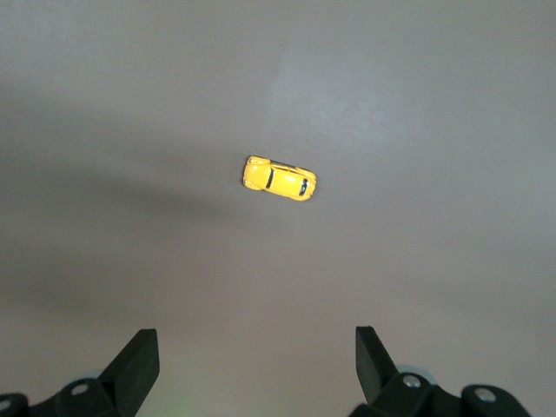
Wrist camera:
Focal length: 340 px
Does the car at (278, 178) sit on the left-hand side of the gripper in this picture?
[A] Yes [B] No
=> B
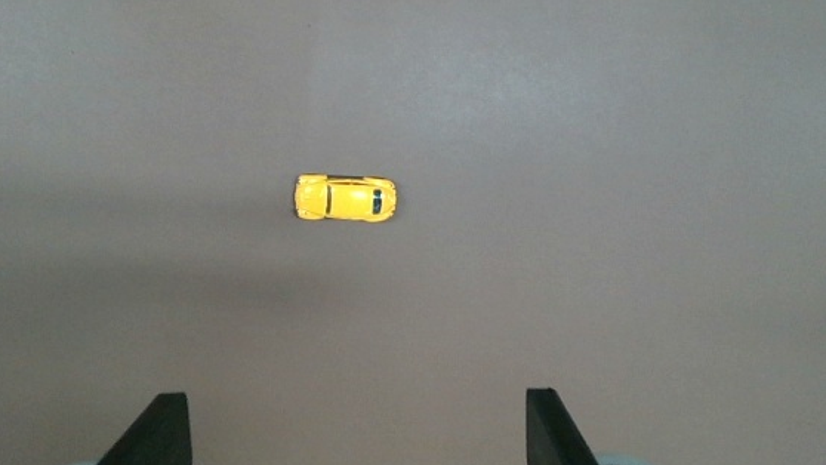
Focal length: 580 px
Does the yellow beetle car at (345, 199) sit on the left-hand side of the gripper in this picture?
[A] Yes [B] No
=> A
